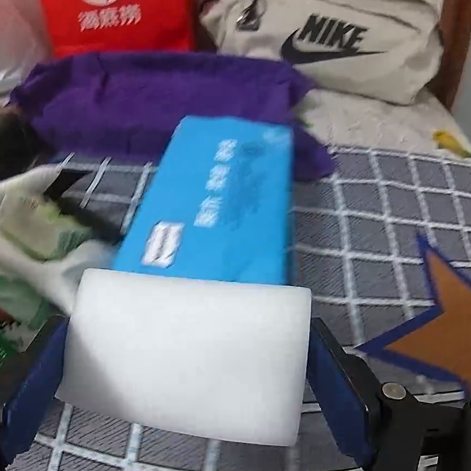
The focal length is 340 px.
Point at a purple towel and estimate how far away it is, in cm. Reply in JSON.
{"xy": [116, 105], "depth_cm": 38.3}
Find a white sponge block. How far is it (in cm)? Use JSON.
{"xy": [189, 356], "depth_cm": 9.6}
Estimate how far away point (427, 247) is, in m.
0.222
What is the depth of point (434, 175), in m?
0.260
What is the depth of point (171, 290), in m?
0.106
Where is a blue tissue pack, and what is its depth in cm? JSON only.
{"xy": [213, 211], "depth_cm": 18.1}
